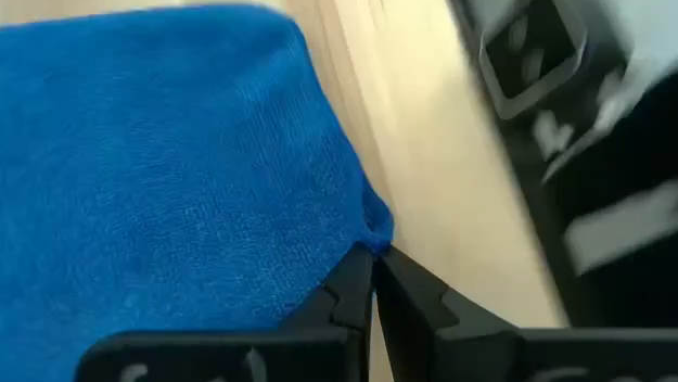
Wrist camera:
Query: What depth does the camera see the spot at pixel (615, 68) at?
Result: I'd estimate 13 centimetres.
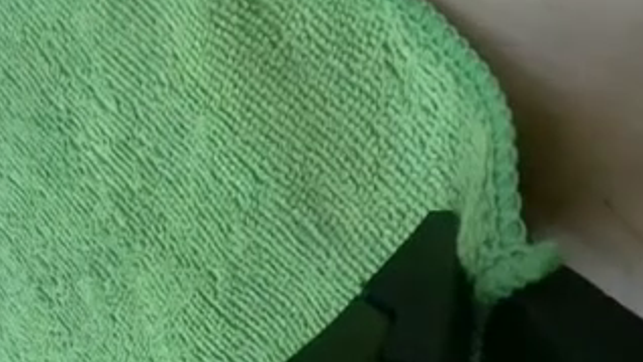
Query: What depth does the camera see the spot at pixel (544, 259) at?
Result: I'd estimate 8 centimetres.
